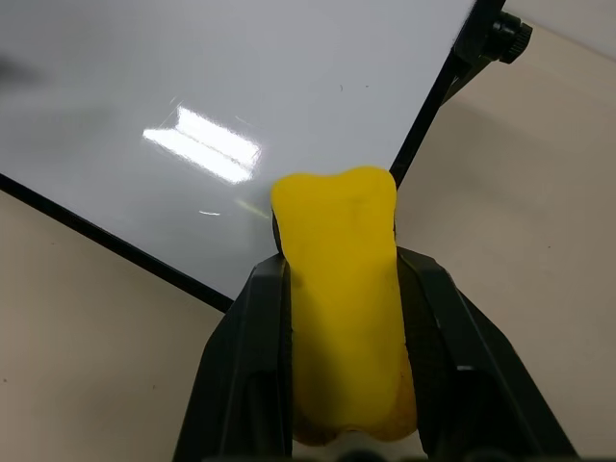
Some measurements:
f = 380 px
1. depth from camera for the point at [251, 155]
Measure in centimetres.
The point at [251, 155] sits about 11.4 centimetres away.
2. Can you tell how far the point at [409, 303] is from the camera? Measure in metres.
Looks like 0.084 metres.
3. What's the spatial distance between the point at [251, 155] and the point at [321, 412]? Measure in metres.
Roughly 0.073 metres in a straight line.
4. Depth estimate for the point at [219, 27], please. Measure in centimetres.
Close to 11.6 centimetres.
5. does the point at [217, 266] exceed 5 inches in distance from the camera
no
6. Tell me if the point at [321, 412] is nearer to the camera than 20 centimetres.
yes
